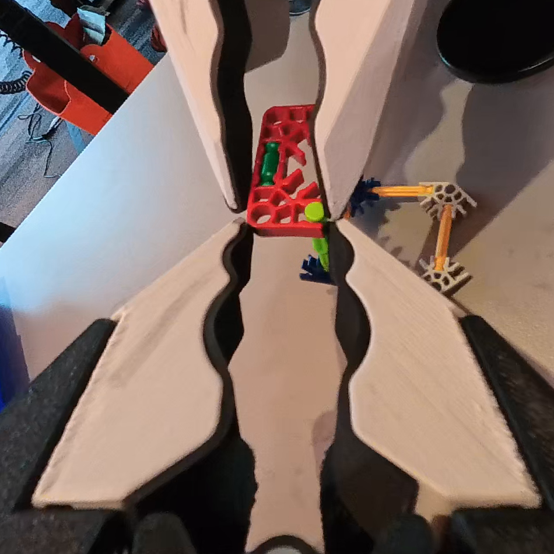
range to pixel (544, 61)	16 centimeters
true distance pixel (400, 428) to pixel (342, 206)	7 centimeters
pixel (400, 428) distance to camera	7 centimeters
